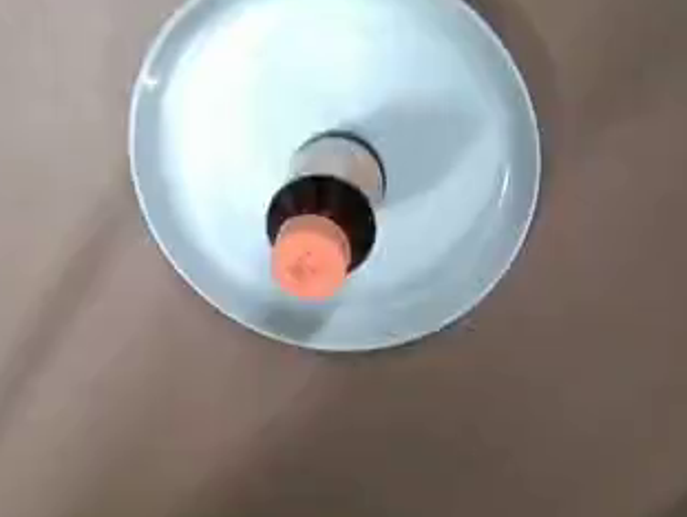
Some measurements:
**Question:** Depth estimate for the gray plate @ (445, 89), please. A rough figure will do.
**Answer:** ~38 cm

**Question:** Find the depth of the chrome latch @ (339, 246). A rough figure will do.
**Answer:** can't see any chrome latch

